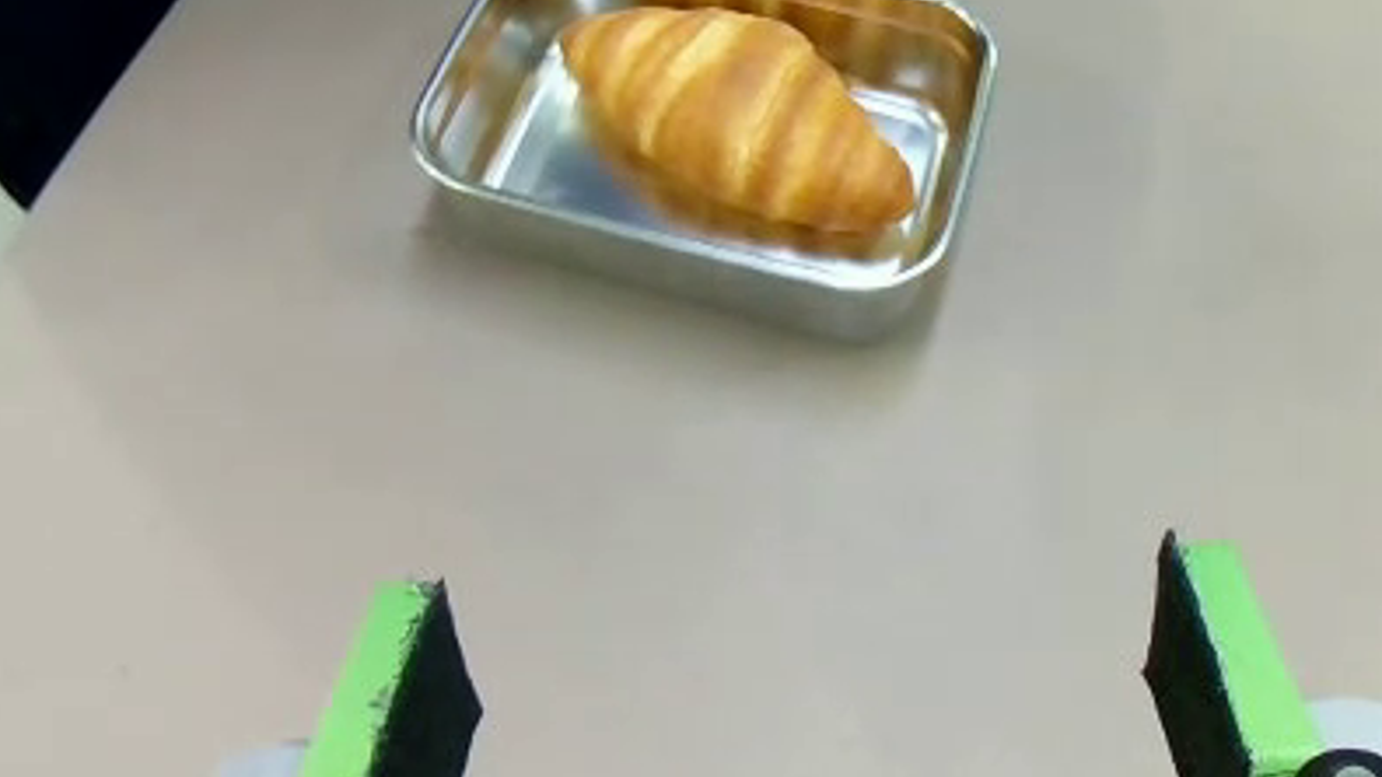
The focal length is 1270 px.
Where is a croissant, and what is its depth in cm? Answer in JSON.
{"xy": [722, 99], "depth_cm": 43.6}
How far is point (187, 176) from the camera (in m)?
0.470
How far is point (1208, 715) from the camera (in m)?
0.113
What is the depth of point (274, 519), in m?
0.396
